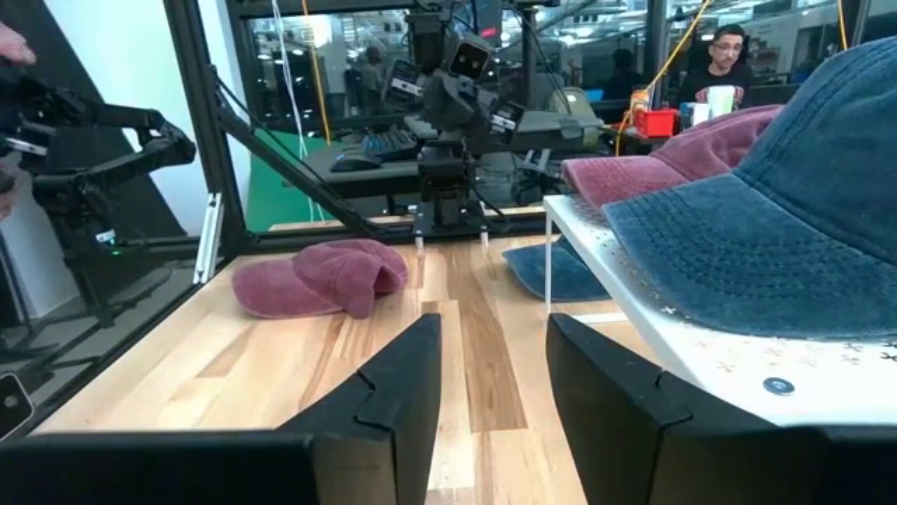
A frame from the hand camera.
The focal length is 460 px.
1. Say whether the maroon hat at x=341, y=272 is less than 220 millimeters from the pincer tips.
No
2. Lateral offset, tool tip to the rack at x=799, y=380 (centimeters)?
right 11.5
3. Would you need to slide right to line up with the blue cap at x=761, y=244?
Yes
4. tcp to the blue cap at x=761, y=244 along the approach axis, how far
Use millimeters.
101
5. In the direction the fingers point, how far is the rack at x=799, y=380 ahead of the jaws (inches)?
1.7
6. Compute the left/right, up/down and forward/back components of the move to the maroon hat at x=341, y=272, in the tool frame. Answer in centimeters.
left 14.7 / down 15.0 / forward 39.3
